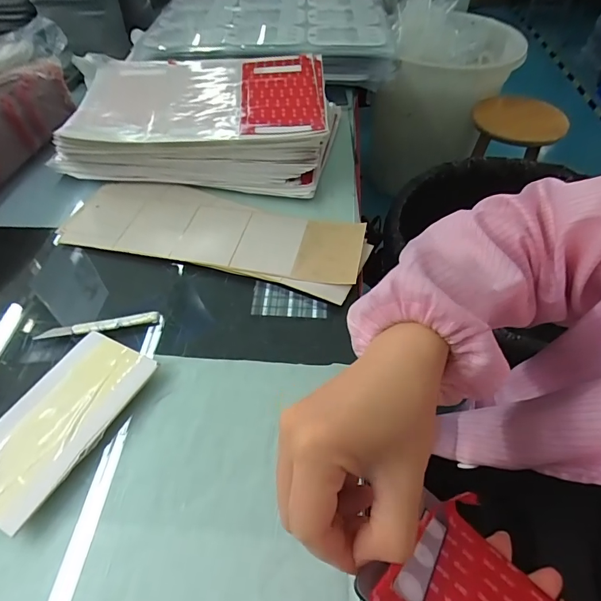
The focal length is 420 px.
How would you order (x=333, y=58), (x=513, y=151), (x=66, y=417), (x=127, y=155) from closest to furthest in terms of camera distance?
(x=66, y=417)
(x=127, y=155)
(x=333, y=58)
(x=513, y=151)

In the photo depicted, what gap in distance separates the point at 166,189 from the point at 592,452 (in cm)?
50.0

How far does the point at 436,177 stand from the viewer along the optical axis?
0.900 meters

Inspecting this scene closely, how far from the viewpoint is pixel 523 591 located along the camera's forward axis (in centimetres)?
24.1

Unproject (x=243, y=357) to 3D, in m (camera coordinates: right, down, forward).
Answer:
(-0.052, 0.051, 0.377)

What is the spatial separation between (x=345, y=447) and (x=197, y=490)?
16.9cm

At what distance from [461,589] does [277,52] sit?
2.361ft

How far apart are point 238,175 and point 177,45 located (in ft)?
1.163

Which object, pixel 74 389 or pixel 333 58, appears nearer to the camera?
pixel 74 389

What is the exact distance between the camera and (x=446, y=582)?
0.725ft

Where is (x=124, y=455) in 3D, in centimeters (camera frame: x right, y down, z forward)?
(-13.7, 12.1, 32.5)

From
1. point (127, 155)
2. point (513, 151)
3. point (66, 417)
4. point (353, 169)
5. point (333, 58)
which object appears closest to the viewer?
point (66, 417)

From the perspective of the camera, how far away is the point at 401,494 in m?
0.192

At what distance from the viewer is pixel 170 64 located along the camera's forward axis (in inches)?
23.95

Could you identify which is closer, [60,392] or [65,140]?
[60,392]

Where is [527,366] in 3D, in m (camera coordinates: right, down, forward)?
(0.219, 0.064, 0.401)

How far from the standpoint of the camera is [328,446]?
0.186 meters

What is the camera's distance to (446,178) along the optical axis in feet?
2.978

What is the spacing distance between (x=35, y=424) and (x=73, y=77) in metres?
0.660

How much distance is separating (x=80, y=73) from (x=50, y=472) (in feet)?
2.264

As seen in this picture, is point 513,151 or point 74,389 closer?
point 74,389

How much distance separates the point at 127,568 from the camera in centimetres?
27.6

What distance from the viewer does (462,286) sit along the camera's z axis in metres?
0.254
